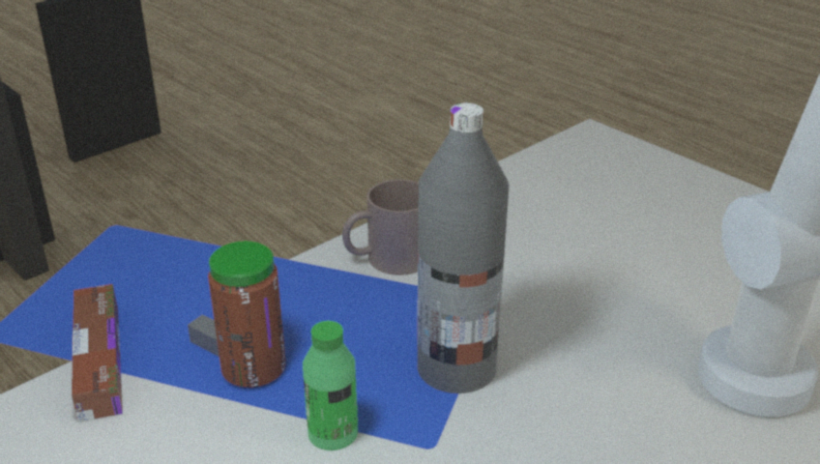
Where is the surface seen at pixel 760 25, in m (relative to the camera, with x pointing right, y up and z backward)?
(1.573, 0.926, -4.171)

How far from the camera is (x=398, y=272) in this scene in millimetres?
1173

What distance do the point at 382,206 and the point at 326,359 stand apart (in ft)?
1.212

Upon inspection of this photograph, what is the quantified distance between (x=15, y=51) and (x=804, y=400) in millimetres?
3692

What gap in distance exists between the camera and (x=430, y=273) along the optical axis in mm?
923

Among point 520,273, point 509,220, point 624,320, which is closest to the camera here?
point 624,320

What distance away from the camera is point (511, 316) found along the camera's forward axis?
110.5 cm

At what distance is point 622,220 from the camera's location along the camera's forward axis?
1.287 meters

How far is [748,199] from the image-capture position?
0.885m

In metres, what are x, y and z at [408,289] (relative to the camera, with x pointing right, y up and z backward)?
(-0.002, -0.071, -1.150)

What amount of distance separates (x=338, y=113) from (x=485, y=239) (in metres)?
2.557

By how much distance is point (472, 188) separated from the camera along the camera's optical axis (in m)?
0.865

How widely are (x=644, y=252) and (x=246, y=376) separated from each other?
0.551 metres

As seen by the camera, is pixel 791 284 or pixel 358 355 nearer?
pixel 791 284

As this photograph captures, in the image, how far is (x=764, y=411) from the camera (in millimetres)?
955

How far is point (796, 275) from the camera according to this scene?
0.878 meters

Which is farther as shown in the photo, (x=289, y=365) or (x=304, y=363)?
(x=289, y=365)
